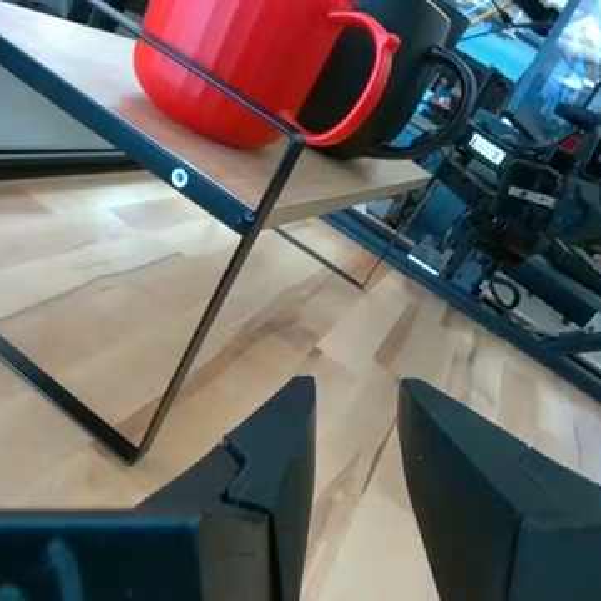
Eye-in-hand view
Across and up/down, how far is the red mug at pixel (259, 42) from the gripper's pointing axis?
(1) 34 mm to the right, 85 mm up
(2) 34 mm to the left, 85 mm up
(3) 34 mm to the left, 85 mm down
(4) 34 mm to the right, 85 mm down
(2)
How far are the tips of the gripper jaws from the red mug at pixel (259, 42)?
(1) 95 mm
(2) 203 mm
(2)
